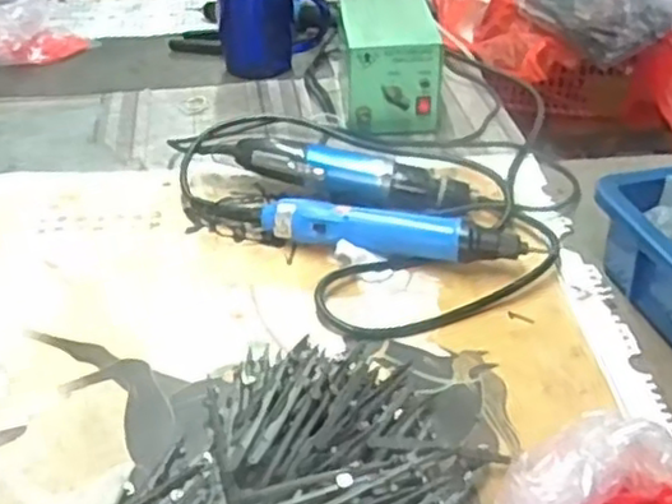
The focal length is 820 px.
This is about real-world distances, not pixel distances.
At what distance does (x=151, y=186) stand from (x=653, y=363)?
17.40 inches

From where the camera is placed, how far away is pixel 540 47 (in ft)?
3.094

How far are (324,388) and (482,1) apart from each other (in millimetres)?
616

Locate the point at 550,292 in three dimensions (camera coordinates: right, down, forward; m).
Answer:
(0.163, 0.031, 0.638)

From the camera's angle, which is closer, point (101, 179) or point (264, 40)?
point (101, 179)

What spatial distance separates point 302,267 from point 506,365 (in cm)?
17.7

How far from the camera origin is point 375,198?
0.709 meters

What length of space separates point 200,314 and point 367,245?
0.483 ft

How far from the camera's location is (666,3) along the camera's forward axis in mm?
938

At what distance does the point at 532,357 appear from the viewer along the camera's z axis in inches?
23.02

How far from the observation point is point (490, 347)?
0.590 metres

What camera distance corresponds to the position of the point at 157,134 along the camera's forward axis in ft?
2.719

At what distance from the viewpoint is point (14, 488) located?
487 mm

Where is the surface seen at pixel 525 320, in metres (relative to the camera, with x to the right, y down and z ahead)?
(0.139, 0.050, 0.616)

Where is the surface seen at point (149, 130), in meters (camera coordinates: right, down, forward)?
(-0.194, -0.126, 0.837)

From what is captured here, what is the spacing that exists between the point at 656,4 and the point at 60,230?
0.692 metres

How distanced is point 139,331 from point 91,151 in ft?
0.926

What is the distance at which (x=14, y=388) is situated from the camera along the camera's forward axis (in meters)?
0.550

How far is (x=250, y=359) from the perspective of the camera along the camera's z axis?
0.570m

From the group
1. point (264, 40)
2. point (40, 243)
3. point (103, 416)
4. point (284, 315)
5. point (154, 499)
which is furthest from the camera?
point (264, 40)

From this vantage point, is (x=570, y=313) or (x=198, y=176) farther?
(x=198, y=176)

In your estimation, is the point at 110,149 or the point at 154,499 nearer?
the point at 154,499

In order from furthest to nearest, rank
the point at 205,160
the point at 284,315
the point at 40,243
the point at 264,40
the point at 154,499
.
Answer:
the point at 264,40 > the point at 205,160 > the point at 40,243 > the point at 284,315 > the point at 154,499
